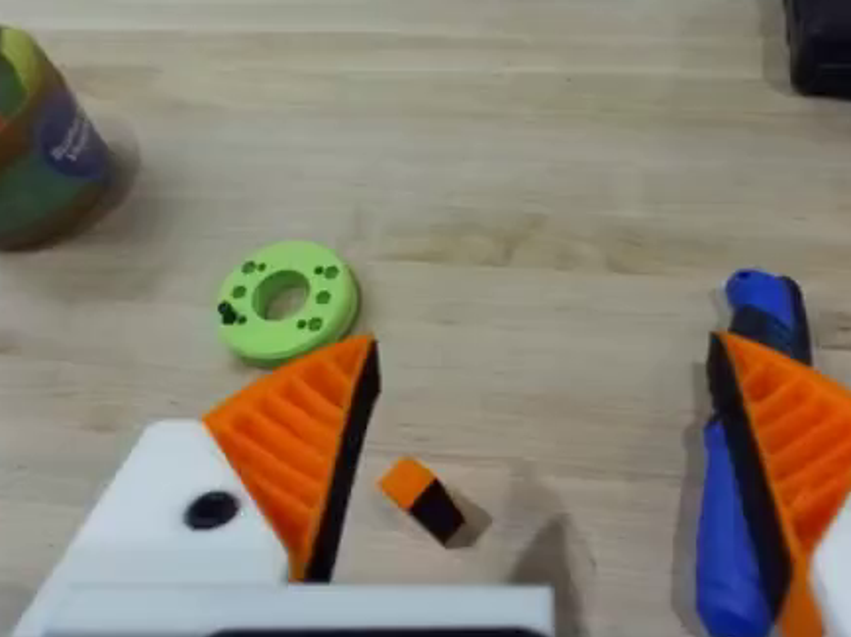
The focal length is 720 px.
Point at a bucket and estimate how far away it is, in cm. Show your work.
Position in the image: (6, 189)
Edge pixels: (3, 28), (3, 247)
Span in the image = 247 − 28 = 219 px
Real span ≈ 14.8 cm
Depth = focal length × real span / span in the image = 720 × 14.8 / 219 = 48.7 cm
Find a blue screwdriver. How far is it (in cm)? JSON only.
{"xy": [765, 296], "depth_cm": 41.2}
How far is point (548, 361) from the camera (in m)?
0.442
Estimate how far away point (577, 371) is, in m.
0.437
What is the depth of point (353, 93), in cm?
57.5
